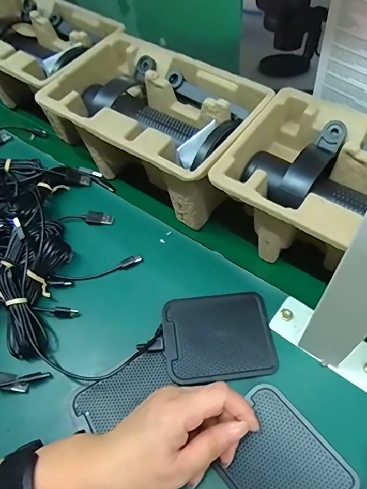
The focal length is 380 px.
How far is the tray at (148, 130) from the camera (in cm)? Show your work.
Edge pixels: (42, 110), (225, 195)
Actual span ≈ 23.8 cm
Apparent span = √((225 − 42)² + (195 − 110)²) = 202 px
Distance = focal length × actual span ÷ apparent span = 380 × 23.8 ÷ 202 = 44.8 cm
